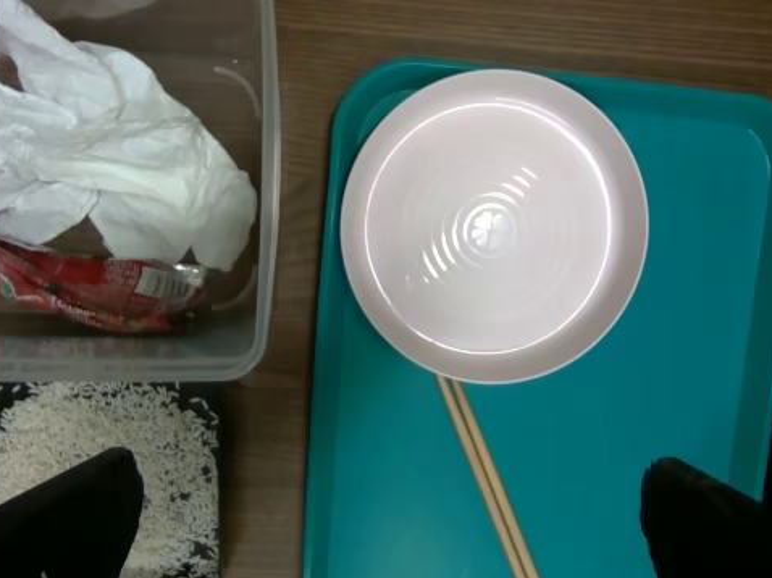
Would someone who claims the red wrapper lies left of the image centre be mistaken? no
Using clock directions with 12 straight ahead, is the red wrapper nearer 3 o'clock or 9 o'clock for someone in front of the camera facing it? 3 o'clock
